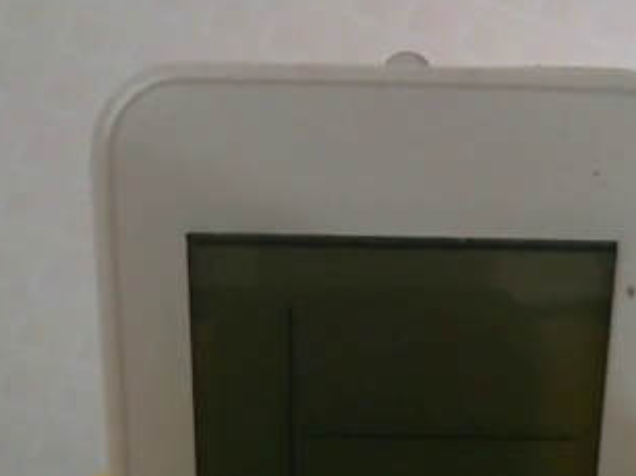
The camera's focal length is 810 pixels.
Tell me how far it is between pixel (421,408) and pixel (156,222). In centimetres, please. 3.0
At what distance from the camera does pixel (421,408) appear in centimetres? 7.7
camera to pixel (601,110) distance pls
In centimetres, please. 7.1
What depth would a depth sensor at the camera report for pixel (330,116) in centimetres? 7.3
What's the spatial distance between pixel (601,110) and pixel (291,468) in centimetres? 4.5
